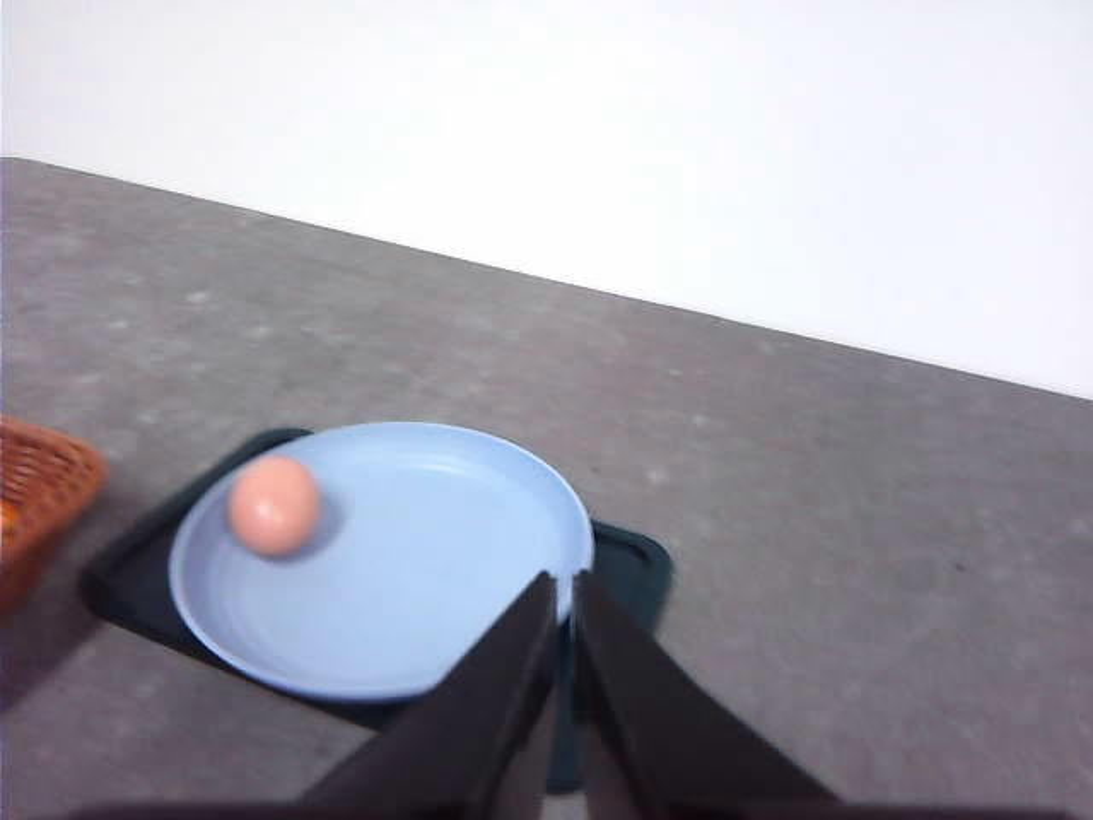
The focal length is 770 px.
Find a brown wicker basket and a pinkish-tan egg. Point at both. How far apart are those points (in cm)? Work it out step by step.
Brown wicker basket: pixel (55, 474), depth ≈ 36.2 cm
Pinkish-tan egg: pixel (275, 503), depth ≈ 37.9 cm
Offset across the image ≈ 9.7 cm
Depth offset = 37.9 - 36.2 = 1.7 cm
Distance = √(offset across the image² + depth offset²) = √(9.7² + 1.7²) = 9.8 cm
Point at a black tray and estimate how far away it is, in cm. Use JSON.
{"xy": [123, 581], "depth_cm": 37.4}
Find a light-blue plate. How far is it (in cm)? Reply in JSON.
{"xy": [441, 520], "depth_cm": 42.8}
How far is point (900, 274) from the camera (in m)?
0.68
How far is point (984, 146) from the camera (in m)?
0.61
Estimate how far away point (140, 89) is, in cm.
80.0
